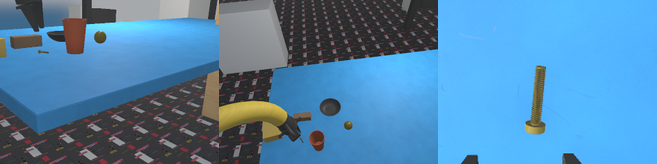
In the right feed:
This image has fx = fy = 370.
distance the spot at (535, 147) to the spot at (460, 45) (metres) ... 0.06
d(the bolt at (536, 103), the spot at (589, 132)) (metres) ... 0.03
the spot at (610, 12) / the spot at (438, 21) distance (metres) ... 0.08
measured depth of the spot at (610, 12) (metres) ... 0.16
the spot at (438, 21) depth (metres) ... 0.17
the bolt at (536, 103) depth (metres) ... 0.17
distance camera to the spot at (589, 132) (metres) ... 0.18
